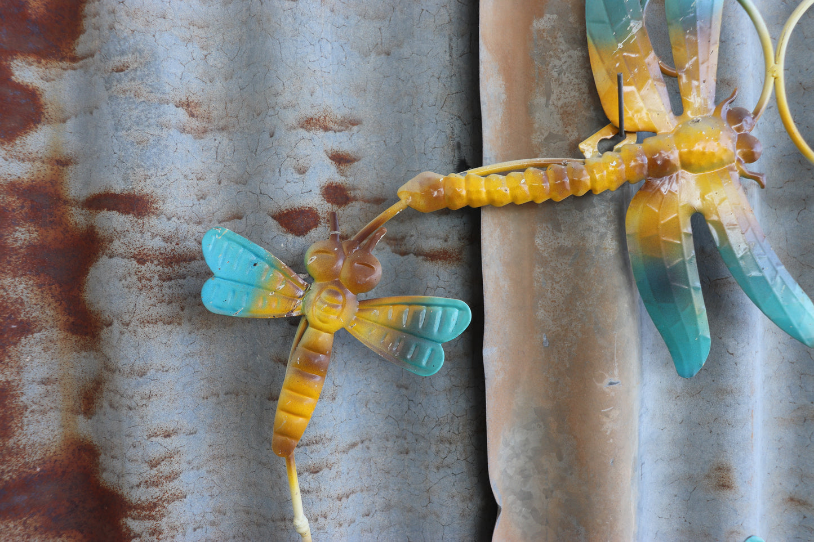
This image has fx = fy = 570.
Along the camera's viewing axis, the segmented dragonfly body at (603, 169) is 270 millimetres out.
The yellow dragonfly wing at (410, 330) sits 270 millimetres from the camera.
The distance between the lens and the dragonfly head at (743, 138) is 272 millimetres.
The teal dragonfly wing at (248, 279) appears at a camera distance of 267 millimetres.
